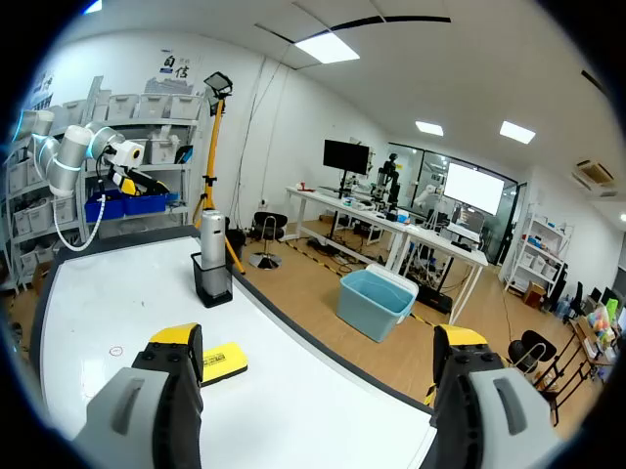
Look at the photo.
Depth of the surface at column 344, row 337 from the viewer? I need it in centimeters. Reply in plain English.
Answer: The camera is separated from the surface at column 344, row 337 by 138.1 cm.
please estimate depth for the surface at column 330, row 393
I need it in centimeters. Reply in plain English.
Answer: Relative to the camera, the surface at column 330, row 393 sits at a depth of 25.9 cm.
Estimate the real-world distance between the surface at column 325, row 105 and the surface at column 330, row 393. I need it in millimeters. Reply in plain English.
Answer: A straight line from the surface at column 325, row 105 to the surface at column 330, row 393 would be 3981 mm long.
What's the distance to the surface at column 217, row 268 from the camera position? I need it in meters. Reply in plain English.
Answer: The surface at column 217, row 268 sits 0.370 m from the camera.
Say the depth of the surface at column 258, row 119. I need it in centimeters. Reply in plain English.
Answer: Relative to the camera, the surface at column 258, row 119 sits at a depth of 241.5 cm.
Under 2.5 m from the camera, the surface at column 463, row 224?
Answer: Yes
